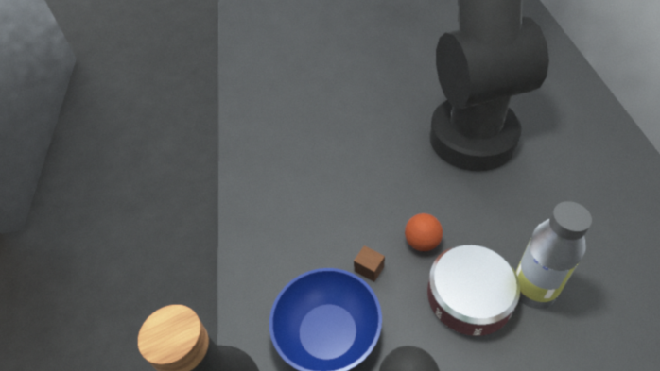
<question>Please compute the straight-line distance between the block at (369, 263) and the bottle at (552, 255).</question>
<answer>17.4cm.</answer>
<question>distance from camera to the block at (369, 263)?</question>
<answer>50.5cm.</answer>
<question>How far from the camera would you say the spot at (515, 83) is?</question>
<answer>51.2cm.</answer>
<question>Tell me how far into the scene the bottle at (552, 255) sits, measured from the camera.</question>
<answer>41.9cm.</answer>
